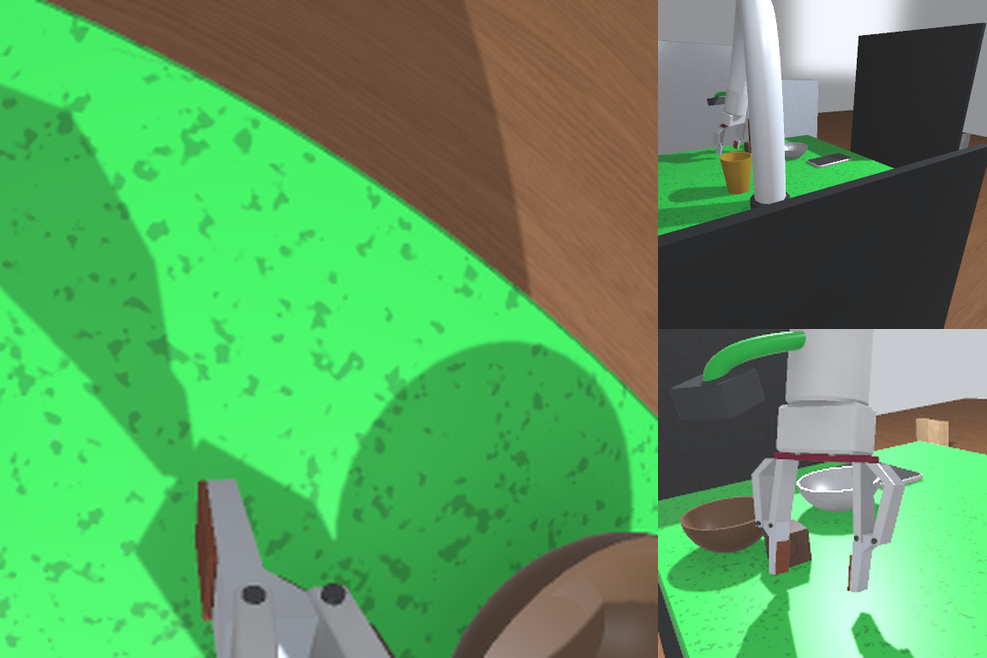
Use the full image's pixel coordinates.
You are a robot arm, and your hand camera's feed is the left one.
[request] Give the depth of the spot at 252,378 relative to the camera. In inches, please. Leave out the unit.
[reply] 7
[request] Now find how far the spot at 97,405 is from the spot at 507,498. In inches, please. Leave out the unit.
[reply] 5
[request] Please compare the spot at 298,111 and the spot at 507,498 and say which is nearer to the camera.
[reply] spot at 507,498
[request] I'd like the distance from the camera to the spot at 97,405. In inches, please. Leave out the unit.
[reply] 6
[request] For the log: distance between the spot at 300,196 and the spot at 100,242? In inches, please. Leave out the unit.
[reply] 2
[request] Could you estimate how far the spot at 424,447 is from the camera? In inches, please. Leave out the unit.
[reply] 7
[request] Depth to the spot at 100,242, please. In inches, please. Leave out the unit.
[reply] 6
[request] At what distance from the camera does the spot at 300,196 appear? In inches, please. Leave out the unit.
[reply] 7
